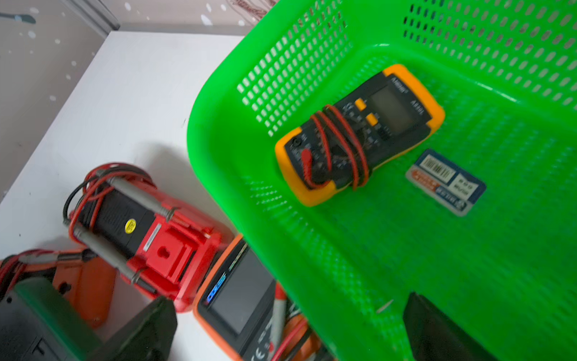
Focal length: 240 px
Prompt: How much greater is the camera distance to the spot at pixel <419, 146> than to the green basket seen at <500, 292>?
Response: 0.046m

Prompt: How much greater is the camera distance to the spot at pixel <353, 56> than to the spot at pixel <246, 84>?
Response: 0.056m

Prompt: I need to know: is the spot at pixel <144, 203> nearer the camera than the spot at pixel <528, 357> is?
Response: no

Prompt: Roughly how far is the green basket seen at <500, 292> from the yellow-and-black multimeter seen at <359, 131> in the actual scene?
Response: 0.152m

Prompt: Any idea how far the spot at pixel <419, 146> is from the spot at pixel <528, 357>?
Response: 0.159m

